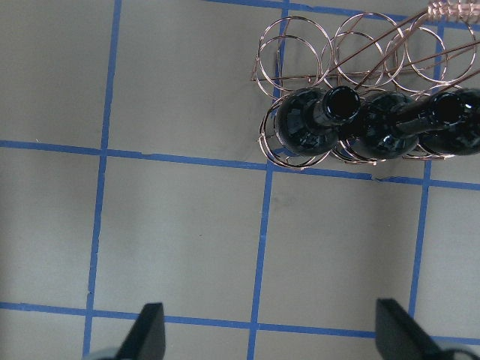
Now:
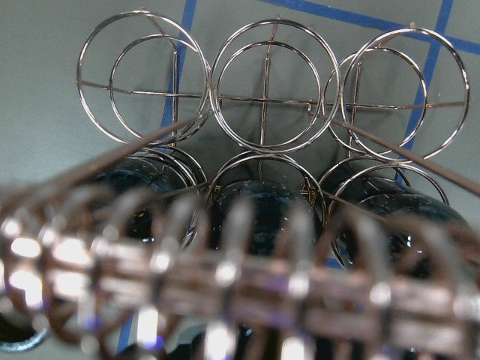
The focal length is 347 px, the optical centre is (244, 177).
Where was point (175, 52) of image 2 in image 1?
[278, 50]
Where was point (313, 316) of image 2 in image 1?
moved
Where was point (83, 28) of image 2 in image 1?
[216, 43]
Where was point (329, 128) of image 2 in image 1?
[384, 85]
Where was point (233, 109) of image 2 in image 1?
[319, 82]
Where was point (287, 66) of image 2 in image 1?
[350, 50]
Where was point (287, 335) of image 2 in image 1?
moved
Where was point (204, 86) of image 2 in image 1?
[298, 70]
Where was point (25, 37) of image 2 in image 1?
[178, 54]
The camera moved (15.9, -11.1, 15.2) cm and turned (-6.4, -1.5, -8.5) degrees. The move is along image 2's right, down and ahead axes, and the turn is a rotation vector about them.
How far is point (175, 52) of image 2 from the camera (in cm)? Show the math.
Match in image 1: (278, 50)
Lens distortion: small
Without the rotation = (278, 50) rotated by (6.4, 1.5, 8.5) degrees = (311, 11)
Parallax in x = 311 - 175 = 136 px
Pixels from centre = 311 - 244 = 67 px
Depth = (focal length * move right - pixels from centre * move ahead) / parallax = (347 * 15.9 - 67 * 15.2) / 136 = (5517.3 - 1018.4) / 136 = 4498.9 / 136 = 33.1 cm
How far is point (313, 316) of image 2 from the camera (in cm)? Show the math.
Match in image 1: it moved, so can't triangulate
Estimated depth ≈ 10.0 cm
